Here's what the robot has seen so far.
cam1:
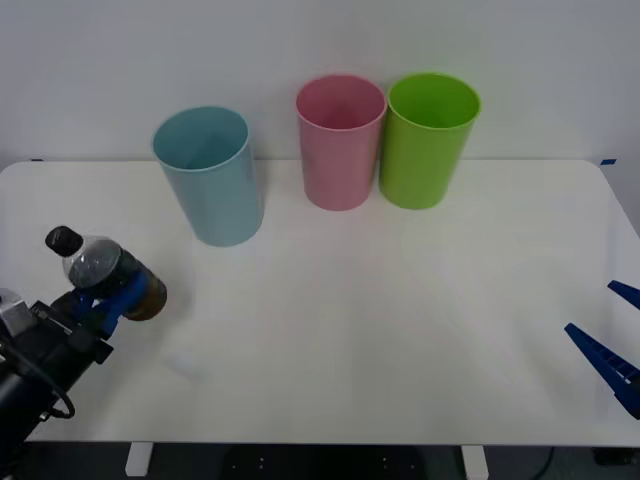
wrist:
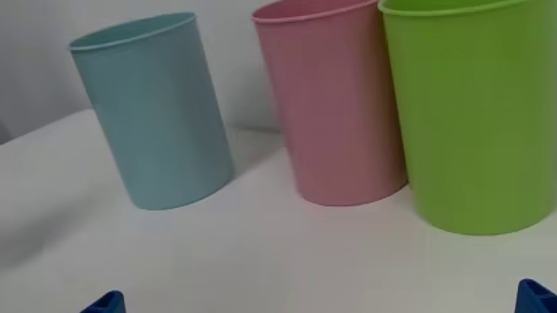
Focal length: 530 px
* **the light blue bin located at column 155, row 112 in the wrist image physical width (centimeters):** 14.4
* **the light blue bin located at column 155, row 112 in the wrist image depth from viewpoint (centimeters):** 60.9
